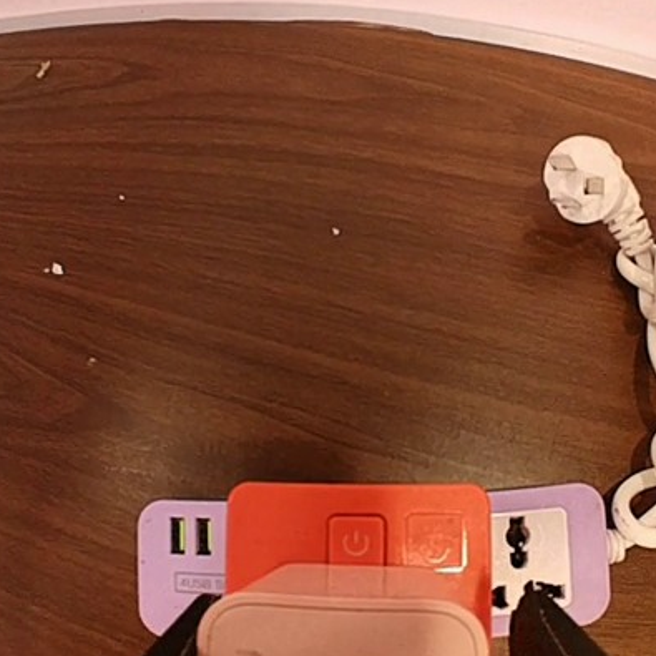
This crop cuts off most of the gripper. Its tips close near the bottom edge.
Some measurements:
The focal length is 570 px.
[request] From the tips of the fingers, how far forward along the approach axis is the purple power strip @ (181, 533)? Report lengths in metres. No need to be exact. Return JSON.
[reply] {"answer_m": 0.07}
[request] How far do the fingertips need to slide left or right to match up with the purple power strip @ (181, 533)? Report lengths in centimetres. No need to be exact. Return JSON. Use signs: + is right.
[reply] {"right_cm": -6}
